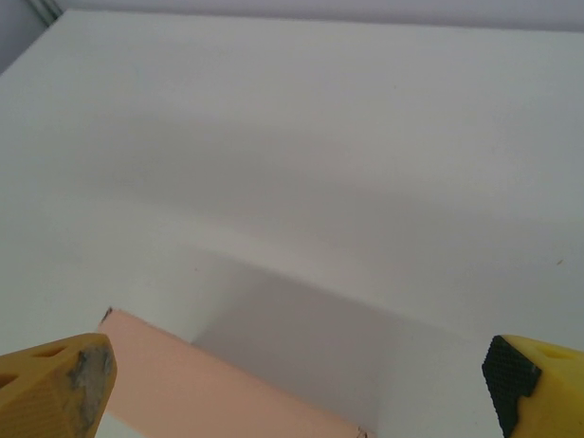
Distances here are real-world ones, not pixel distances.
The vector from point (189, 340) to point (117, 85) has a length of 37.1 cm.
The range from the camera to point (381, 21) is 46.1 cm.
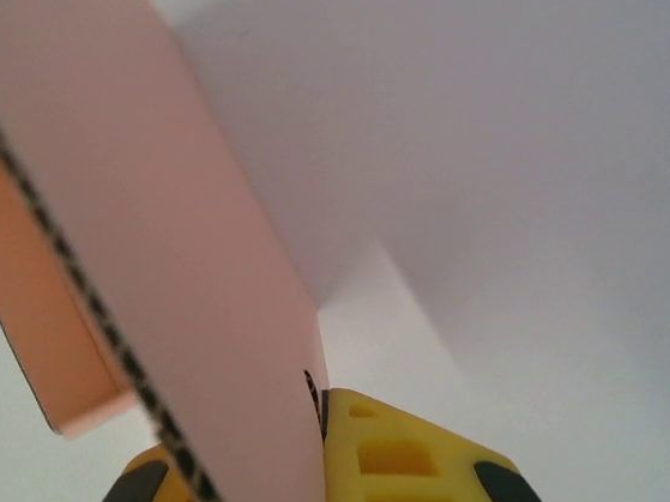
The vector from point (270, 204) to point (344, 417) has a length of 14.3 cm.
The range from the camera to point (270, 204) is 20.9 cm.
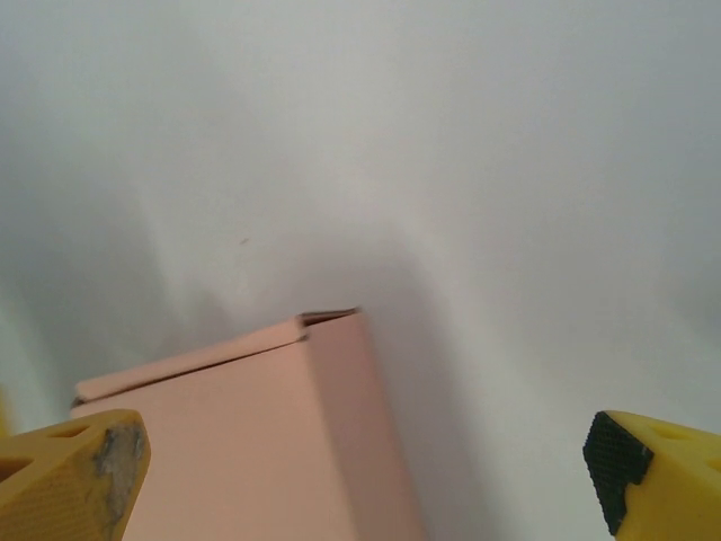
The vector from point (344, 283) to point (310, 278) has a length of 1.5 cm.
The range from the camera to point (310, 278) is 17.2 cm.
